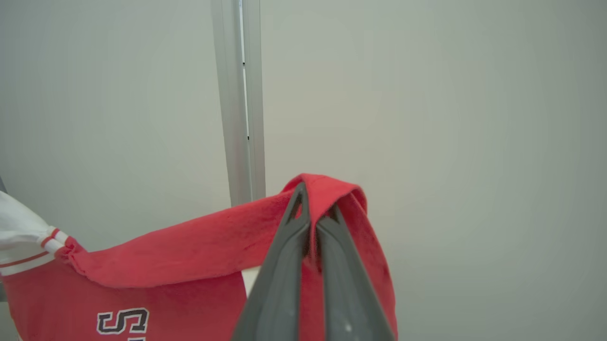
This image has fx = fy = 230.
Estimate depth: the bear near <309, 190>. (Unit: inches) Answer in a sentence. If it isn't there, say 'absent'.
absent
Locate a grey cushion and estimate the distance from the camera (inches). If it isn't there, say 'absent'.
absent
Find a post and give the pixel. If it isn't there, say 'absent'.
<240, 94>
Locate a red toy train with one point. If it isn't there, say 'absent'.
absent
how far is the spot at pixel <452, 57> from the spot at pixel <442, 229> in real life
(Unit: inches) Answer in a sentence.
The 3D distance between the spot at pixel <442, 229> and the spot at pixel <452, 57> comes to 9.3in.
